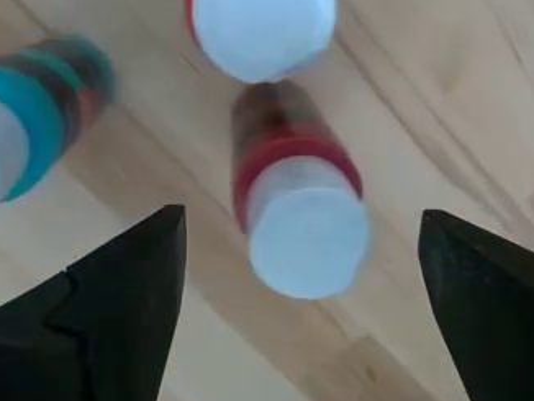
If the end effector wanted to touch the red bottle seen at x=300, y=216, how should it shift along each of its own axes (centimeters)?
Answer: left: 0.2, then up: 0.2, then forward: 0.2
